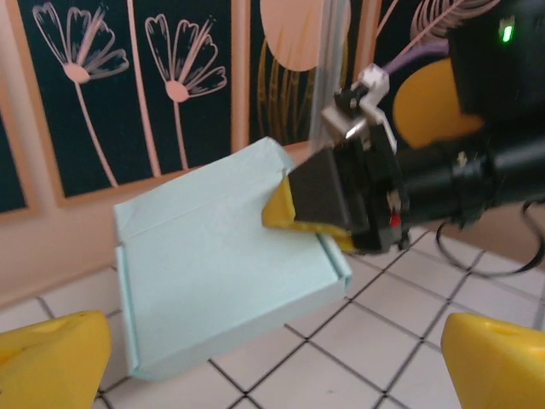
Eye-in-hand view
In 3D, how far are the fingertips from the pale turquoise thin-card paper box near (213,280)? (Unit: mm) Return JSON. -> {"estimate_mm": 149}
